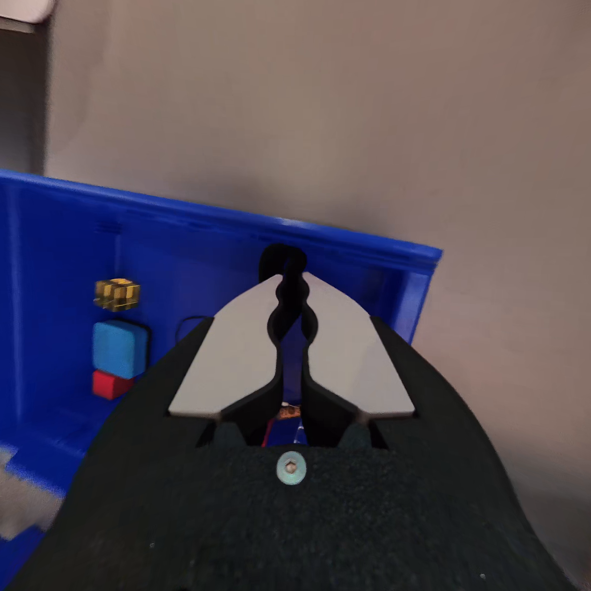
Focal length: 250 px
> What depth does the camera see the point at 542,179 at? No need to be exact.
17 centimeters
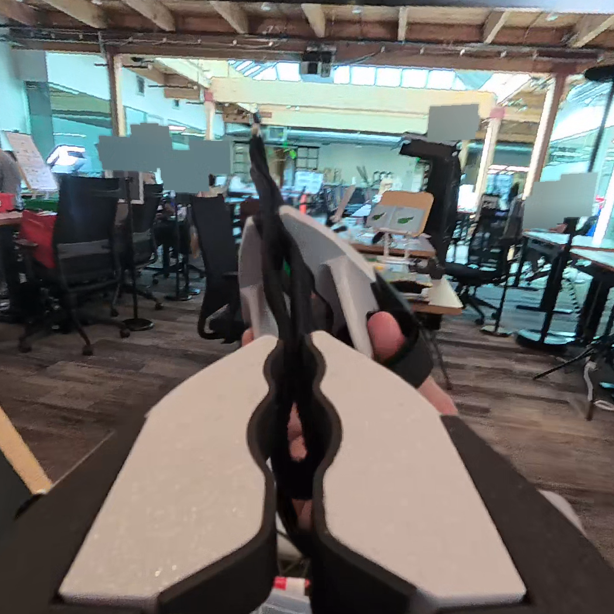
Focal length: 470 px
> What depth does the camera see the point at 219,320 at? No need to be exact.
226 centimeters
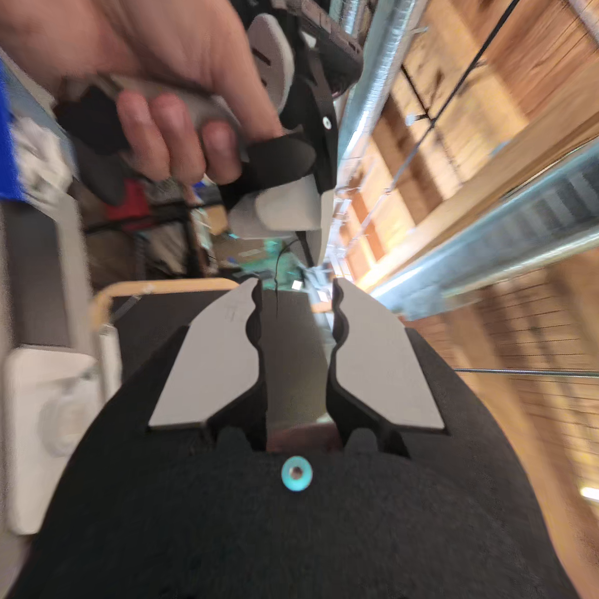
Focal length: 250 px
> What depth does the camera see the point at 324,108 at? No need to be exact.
14 centimeters
